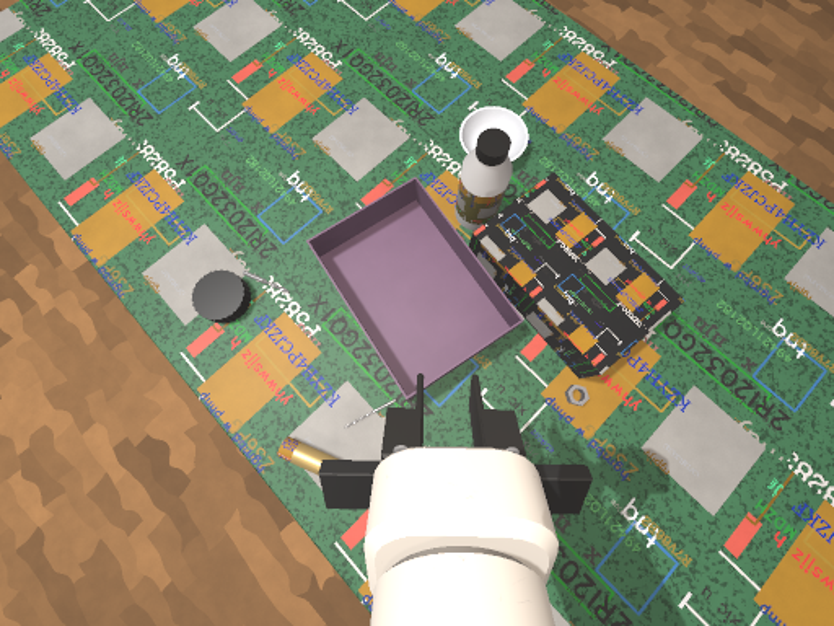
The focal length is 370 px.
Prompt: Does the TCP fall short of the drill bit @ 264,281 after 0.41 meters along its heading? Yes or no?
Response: No

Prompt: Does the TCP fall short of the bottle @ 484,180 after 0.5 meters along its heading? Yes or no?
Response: No

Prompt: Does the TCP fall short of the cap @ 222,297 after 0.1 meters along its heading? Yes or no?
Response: Yes

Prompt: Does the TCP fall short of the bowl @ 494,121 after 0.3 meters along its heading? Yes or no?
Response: Yes

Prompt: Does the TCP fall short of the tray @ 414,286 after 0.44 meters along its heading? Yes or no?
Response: No

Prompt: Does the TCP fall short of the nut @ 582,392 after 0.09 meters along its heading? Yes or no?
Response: Yes

